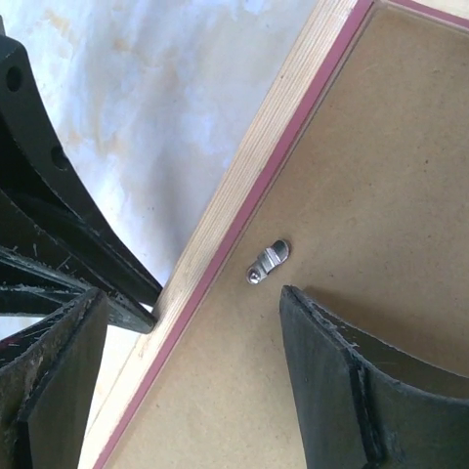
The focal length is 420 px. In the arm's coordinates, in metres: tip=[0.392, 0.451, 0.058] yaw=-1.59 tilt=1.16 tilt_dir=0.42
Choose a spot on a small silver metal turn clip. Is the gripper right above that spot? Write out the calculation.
Small silver metal turn clip: pixel (268, 261)
Where the gripper would land: (243, 294)
Offset right in the picture ~ 0.014 m
Offset up in the picture ~ 0.012 m
Picture right, in the arm's axes = (cos(yaw), sin(yaw)) = (cos(-1.59), sin(-1.59)) = (-0.019, -1.000)
Picture up, in the arm's axes = (-sin(yaw), cos(yaw)) = (1.000, -0.019)
Move = offset right * picture right + offset up * picture up = 0.014 * (-0.019, -1.000) + 0.012 * (1.000, -0.019) = (0.012, -0.014) m
Target = tip + move = (0.392, 0.451) + (0.012, -0.014) = (0.404, 0.437) m
Distance to move = sqrt(0.012**2 + (-0.014)**2) = 0.018 m
Lined up (within 0.02 m)? 0.018 < 0.02, so yes
